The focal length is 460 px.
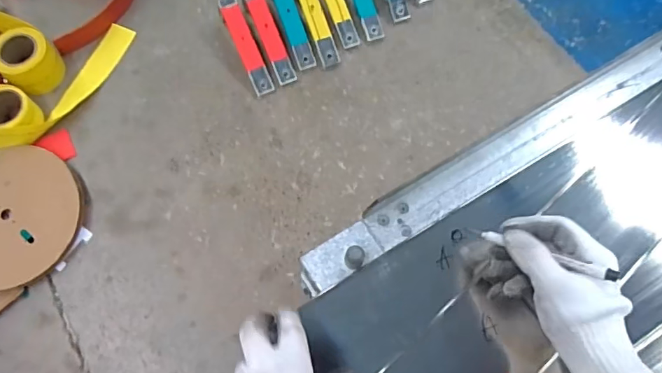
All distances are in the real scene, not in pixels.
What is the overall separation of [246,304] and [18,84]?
1.043m

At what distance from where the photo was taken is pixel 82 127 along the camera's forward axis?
1455 mm

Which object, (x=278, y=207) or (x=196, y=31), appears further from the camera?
(x=196, y=31)

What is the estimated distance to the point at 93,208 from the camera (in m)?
1.369

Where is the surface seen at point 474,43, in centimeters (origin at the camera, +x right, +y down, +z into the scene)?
(50.4, -50.7, 170.7)

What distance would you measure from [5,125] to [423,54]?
1.401 metres

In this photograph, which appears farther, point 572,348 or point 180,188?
point 180,188

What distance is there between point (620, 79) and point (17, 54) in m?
1.676

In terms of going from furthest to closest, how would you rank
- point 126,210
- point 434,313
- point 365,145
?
point 365,145, point 126,210, point 434,313

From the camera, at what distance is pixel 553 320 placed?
1.292 feet

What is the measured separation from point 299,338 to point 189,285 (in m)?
1.016

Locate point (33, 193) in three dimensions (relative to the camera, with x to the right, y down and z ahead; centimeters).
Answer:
(-90.8, 2.1, 134.6)

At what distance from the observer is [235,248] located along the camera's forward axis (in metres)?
1.361

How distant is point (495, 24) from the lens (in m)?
1.743

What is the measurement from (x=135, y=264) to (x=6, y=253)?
15.11 inches

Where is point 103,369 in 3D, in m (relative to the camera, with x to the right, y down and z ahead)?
(-0.618, 0.498, 1.204)

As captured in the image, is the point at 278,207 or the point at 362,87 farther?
the point at 362,87

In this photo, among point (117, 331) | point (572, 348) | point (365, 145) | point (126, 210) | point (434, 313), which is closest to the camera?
point (572, 348)

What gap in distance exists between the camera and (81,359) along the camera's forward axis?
3.994 feet

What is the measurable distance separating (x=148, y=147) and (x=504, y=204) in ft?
4.063

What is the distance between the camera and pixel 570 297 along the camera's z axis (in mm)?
387

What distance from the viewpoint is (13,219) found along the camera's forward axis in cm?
132.2

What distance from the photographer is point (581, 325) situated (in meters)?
0.382
